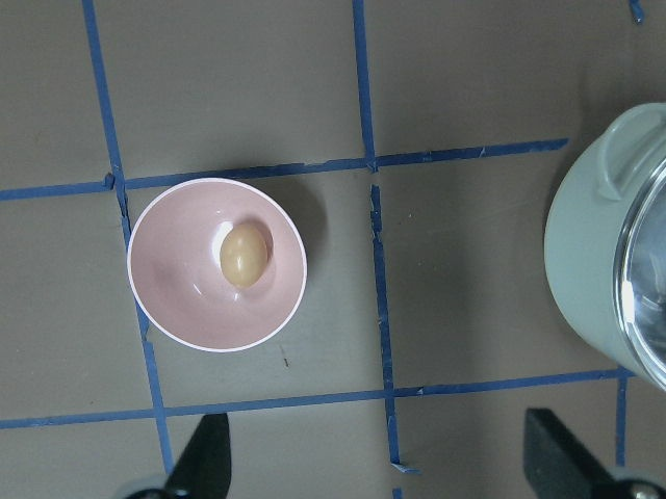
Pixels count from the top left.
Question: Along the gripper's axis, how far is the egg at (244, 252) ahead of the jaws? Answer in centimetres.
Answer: 27.3cm

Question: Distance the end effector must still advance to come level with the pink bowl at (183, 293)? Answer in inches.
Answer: 11.4in

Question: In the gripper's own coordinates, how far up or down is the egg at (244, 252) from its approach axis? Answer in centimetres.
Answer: 2.8cm up

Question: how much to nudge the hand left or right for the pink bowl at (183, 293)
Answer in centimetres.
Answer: 15.4cm to the left

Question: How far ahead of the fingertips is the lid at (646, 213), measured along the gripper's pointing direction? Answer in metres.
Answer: 0.176m

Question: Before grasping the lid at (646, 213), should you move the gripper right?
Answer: yes

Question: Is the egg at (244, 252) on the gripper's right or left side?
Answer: left

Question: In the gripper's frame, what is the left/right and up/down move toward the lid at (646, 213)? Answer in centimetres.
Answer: 20.1cm to the right, 6.5cm up

